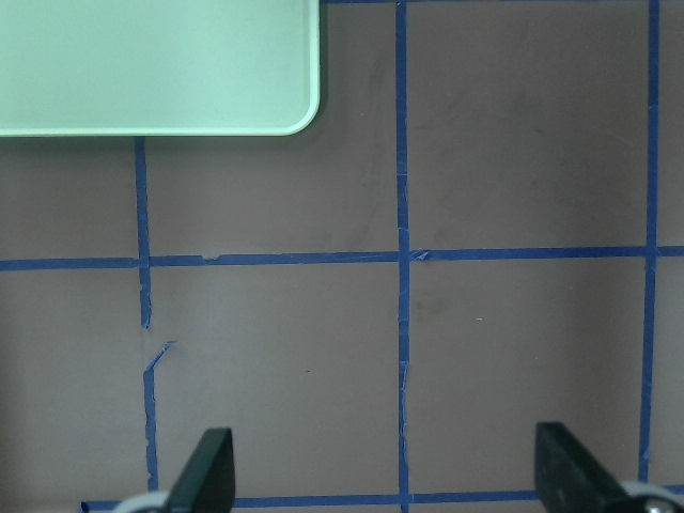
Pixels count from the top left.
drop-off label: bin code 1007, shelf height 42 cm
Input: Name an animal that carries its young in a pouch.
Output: A wallaby carries its young in a pouch.
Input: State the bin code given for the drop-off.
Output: 1007
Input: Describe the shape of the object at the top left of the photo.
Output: It looks like a rectangle with a rounded corner, though part of it is out of view.
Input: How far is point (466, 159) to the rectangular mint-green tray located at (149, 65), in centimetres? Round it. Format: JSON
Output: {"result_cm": 30}
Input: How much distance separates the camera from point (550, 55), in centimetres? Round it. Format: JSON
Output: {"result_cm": 45}
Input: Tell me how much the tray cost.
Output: Can't tell from the photo.
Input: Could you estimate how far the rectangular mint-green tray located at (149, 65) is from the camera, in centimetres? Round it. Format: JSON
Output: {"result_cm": 45}
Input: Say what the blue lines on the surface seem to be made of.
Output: Adhesive tape.
